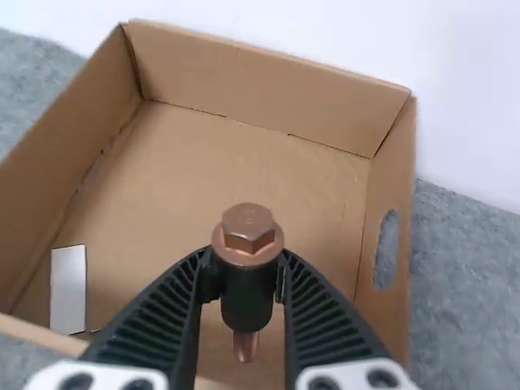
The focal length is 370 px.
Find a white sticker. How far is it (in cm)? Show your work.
Pixel: (68, 288)
Edge pixels: (50, 288), (85, 289)
Span in the image = sqrt((85 - 50)^2 + (289 - 288)^2) = 35 px
True span: about 1.9 cm
Depth = focal length * true span / span in the image = 370 * 1.9 / 35 = 20.1 cm
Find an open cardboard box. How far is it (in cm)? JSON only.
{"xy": [211, 162], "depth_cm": 27.3}
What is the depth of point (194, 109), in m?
0.292
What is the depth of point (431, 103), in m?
0.248
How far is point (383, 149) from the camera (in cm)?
26.5
